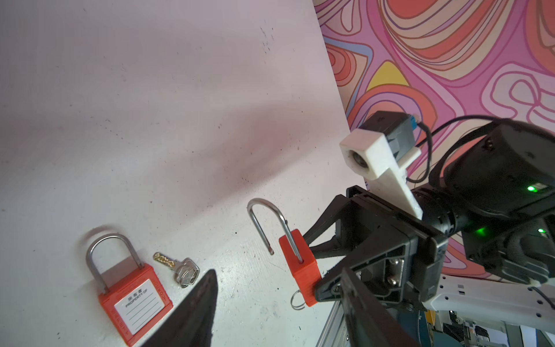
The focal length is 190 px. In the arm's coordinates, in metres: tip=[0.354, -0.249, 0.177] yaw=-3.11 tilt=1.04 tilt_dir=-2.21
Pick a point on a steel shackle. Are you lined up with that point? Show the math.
Steel shackle: pixel (112, 235)
Spot straight below the gripper: (162, 254)
Offset right in the picture ~ -0.043 m
Offset up in the picture ~ 0.018 m
Picture right, in the arm's axes = (cos(yaw), sin(yaw)) = (cos(-3.11), sin(-3.11)) = (-1.000, -0.032)
Picture up, in the arm's axes = (-sin(yaw), cos(yaw)) = (0.032, -1.000)
Move = offset right * picture right + offset up * picture up = -0.043 * (-1.000, -0.032) + 0.018 * (0.032, -1.000) = (0.044, -0.017) m
New position = tip + move = (0.354, -0.249) + (0.044, -0.017) = (0.398, -0.266) m
Length of the move = sqrt(0.044**2 + (-0.017)**2) = 0.047 m
Lined up (within 0.02 m)? 0.047 >= 0.02, so no
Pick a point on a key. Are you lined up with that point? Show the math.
Key: pixel (186, 270)
Spot straight below the gripper: (162, 254)
Offset right in the picture ~ 0.026 m
Offset up in the picture ~ -0.018 m
Picture right, in the arm's axes = (cos(yaw), sin(yaw)) = (cos(-3.11), sin(-3.11)) = (-1.000, -0.032)
Picture up, in the arm's axes = (-sin(yaw), cos(yaw)) = (0.032, -1.000)
Move = offset right * picture right + offset up * picture up = 0.026 * (-1.000, -0.032) + (-0.018) * (0.032, -1.000) = (-0.027, 0.017) m
New position = tip + move = (0.354, -0.249) + (-0.027, 0.017) = (0.327, -0.232) m
Length of the move = sqrt((-0.027)**2 + 0.017**2) = 0.032 m
Lined up (within 0.02 m)? 0.032 >= 0.02, so no
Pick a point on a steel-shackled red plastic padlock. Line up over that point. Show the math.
Steel-shackled red plastic padlock: pixel (299, 257)
Spot straight below the gripper: (162, 254)
Offset right in the picture ~ 0.053 m
Offset up in the picture ~ 0.003 m
Picture right, in the arm's axes = (cos(yaw), sin(yaw)) = (cos(-3.11), sin(-3.11)) = (-1.000, -0.032)
Picture up, in the arm's axes = (-sin(yaw), cos(yaw)) = (0.032, -1.000)
Move = offset right * picture right + offset up * picture up = 0.053 * (-1.000, -0.032) + 0.003 * (0.032, -1.000) = (-0.053, -0.005) m
New position = tip + move = (0.354, -0.249) + (-0.053, -0.005) = (0.301, -0.254) m
Length of the move = sqrt((-0.053)**2 + (-0.005)**2) = 0.053 m
Lined up already (within 0.02 m)? 0.053 >= 0.02, so no
